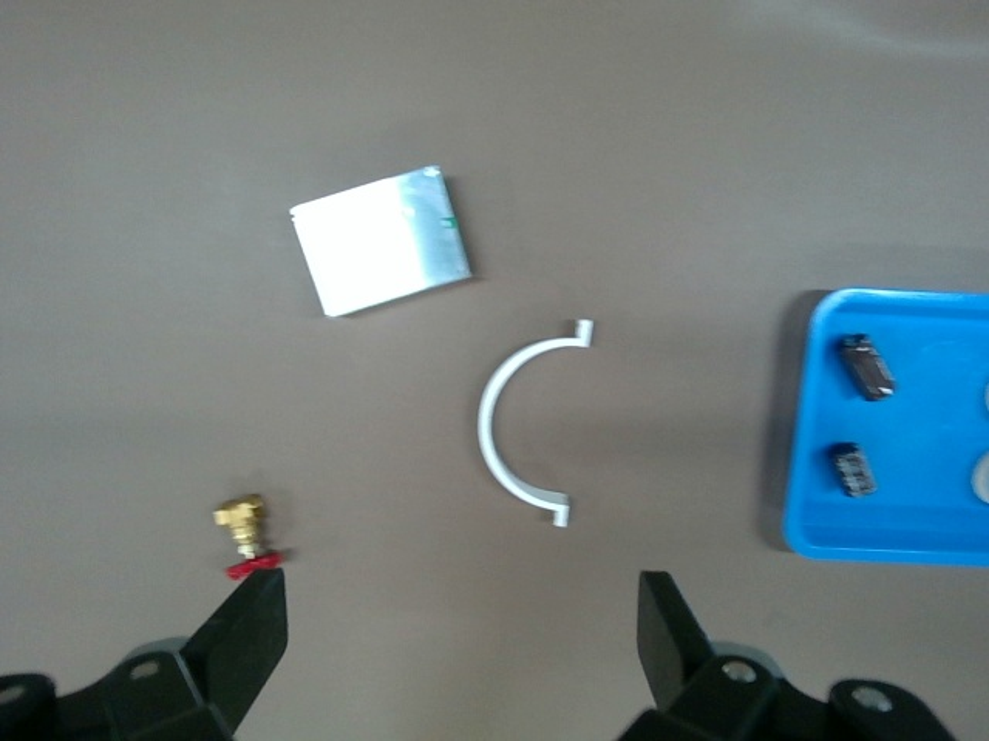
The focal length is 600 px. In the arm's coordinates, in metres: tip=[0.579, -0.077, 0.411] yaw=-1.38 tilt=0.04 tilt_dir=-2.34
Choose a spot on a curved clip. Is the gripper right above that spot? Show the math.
Curved clip: at (487, 420)
Spot straight below the gripper: (479, 390)
Offset right in the picture ≈ 0.007 m
Offset up in the picture ≈ -0.028 m
Picture right, in the arm's axes = (cos(yaw), sin(yaw)) = (cos(-1.38), sin(-1.38)) = (0.190, -0.982)
Picture up, in the arm's axes = (-sin(yaw), cos(yaw)) = (0.982, 0.190)
Move = offset right × picture right + offset up × picture up = 0.007 × (0.190, -0.982) + (-0.028) × (0.982, 0.190) = (-0.026, -0.012) m
Target = tip + move = (0.579, -0.077) + (-0.026, -0.012) = (0.553, -0.089) m
Distance to move = √((-0.026)² + (-0.012)²) = 0.029 m
Lined up (within 0.02 m)? 0.029 ≥ 0.02, so no
